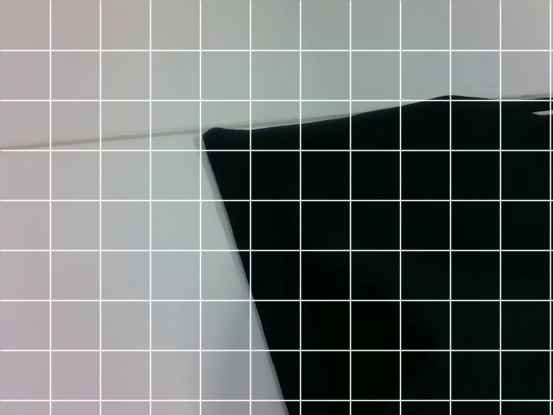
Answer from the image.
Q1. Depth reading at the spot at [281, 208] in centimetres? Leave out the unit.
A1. 29.4

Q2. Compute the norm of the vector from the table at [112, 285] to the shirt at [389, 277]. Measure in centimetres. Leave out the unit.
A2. 13.9

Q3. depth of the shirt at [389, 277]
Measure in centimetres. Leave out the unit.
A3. 27.5

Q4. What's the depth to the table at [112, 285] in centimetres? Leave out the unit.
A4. 25.3

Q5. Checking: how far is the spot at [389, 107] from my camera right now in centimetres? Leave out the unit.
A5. 37.8

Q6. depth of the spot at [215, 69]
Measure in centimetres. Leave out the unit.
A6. 36.4

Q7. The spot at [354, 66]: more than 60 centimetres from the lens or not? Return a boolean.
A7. False

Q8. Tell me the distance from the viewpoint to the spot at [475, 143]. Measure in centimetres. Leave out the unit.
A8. 36.1

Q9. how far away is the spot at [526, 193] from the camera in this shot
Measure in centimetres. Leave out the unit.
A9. 34.5

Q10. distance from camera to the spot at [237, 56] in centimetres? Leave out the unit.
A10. 37.8

